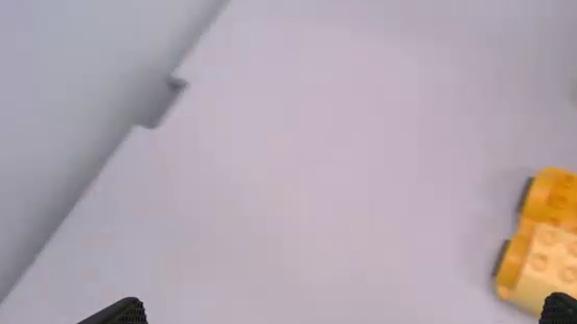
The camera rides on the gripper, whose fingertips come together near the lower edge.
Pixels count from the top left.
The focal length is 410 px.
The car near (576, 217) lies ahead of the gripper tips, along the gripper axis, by 5.8 in.
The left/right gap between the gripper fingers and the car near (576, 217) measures 5.8 in to the right.
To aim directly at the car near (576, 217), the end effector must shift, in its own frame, down.
